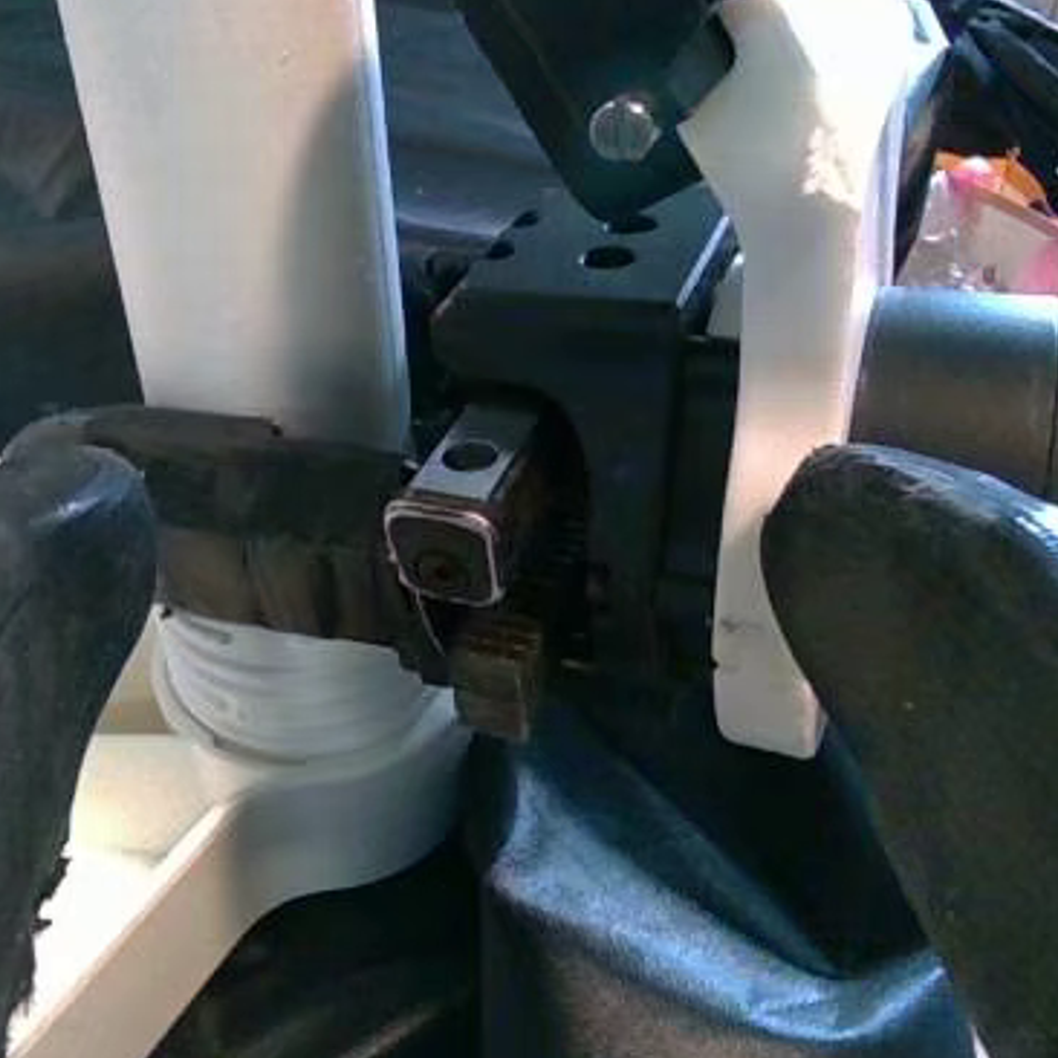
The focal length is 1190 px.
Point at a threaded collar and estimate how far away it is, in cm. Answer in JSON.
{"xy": [296, 700], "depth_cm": 16.6}
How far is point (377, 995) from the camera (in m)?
0.170
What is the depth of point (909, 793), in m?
0.082
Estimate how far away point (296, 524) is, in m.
0.138
